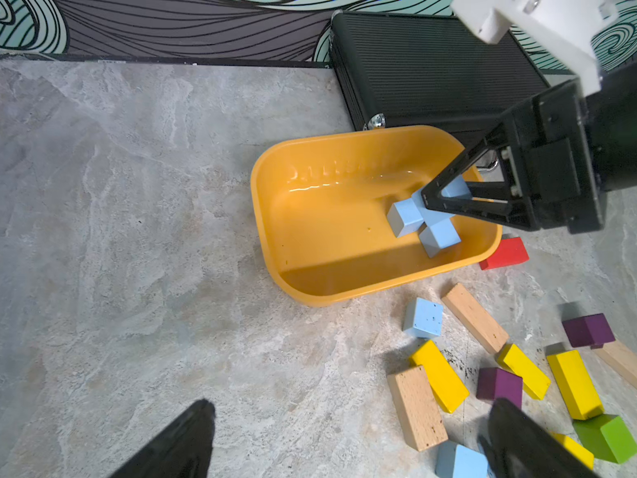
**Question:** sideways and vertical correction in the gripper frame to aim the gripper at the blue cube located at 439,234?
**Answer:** Move the gripper 9.9 centimeters right and 3.8 centimeters down.

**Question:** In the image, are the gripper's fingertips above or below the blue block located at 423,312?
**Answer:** The gripper's fingertips appear below the blue block located at 423,312 in the image.

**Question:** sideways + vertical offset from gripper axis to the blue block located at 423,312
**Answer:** Shift 7.2 centimeters right and 8.9 centimeters down.

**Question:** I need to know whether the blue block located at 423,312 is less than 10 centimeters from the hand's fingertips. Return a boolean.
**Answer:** false

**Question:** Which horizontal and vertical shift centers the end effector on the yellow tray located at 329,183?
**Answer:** Jog 2.6 centimeters left and 0.2 centimeters up.

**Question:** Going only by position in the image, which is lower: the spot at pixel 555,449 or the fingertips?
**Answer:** In the image, the spot at pixel 555,449 appears lower than the fingertips.

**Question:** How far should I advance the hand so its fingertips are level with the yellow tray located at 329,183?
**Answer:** Around 27.9 centimeters forward.

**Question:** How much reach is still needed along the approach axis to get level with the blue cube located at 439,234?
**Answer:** About 22.3 centimeters along the axis.

